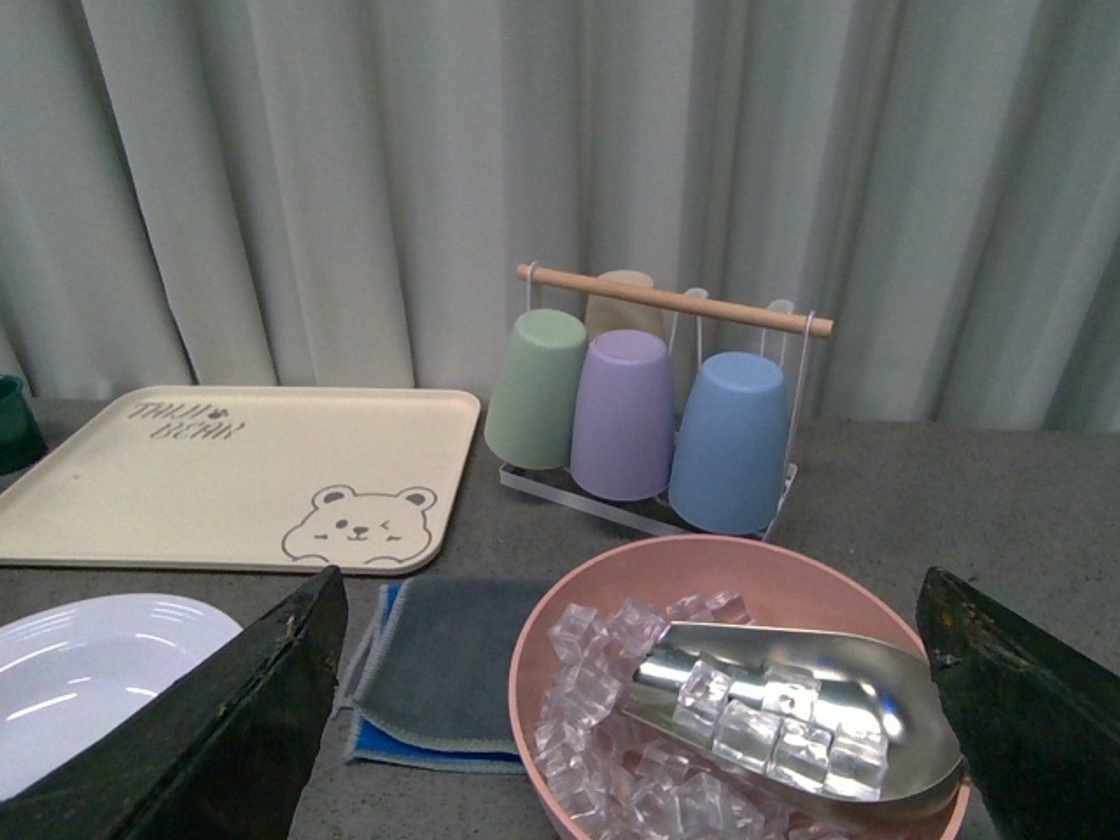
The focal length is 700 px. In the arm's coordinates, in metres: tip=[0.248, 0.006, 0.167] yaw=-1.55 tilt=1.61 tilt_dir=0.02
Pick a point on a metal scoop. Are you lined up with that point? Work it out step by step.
Metal scoop: pixel (877, 683)
Going straight down, the gripper lands: below the image
Error right in the image ≈ 0.126 m
Error up in the image ≈ 0.142 m
Image right, in the arm's axes = (cos(yaw), sin(yaw)) = (cos(-1.55), sin(-1.55)) = (0.021, -1.000)
Image up, in the arm's axes = (-sin(yaw), cos(yaw)) = (1.000, 0.021)
Move = error right × image right + error up × image up = 0.126 × (0.021, -1.000) + 0.142 × (1.000, 0.021) = (0.145, -0.123) m
New position = tip + move = (0.248, 0.006) + (0.145, -0.123) = (0.393, -0.117) m
Length of the move = √(0.145² + (-0.123)²) = 0.190 m
Lined up (within 0.02 m)? 0.190 ≥ 0.02, so no
